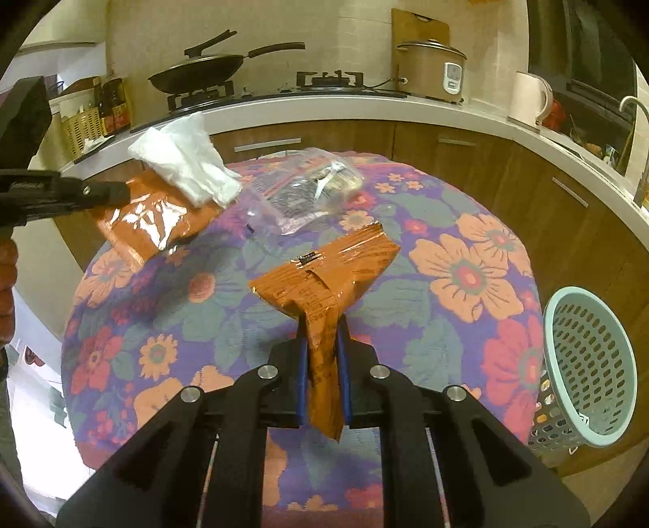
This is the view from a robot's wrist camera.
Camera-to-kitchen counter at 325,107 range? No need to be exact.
About 0.45 metres
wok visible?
Yes
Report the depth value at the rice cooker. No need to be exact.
About 0.63 metres
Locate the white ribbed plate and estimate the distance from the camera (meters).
White ribbed plate not found
